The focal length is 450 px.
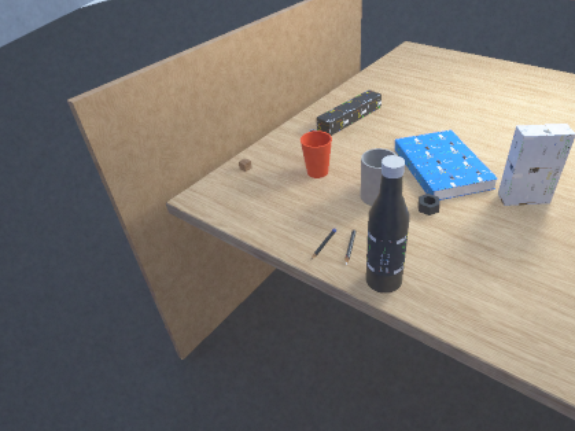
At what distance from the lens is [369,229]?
64.8cm

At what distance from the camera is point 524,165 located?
0.778 meters

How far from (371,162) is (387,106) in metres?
0.374

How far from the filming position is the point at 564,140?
0.742m

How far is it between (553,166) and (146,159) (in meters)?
0.882

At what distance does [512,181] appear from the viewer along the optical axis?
802 mm

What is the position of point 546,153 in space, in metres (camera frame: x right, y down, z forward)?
(0.464, -0.112, 0.759)

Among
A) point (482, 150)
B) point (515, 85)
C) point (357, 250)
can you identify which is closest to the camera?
point (357, 250)

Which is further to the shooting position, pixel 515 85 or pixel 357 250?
pixel 515 85

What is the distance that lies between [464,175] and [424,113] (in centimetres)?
32.0

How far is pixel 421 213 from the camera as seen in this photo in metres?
0.845

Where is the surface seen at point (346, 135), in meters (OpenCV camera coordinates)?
(0.148, -0.197, 1.089)

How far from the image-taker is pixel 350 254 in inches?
30.41

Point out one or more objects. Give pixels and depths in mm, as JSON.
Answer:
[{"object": "cup", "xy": [316, 154], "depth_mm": 914}, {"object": "book", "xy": [445, 165], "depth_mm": 914}, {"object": "bottle", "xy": [387, 229], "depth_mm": 620}, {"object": "box", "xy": [349, 113], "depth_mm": 1100}]

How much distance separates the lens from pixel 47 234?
2061mm

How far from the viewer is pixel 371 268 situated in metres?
0.689

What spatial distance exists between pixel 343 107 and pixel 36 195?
1.791 metres
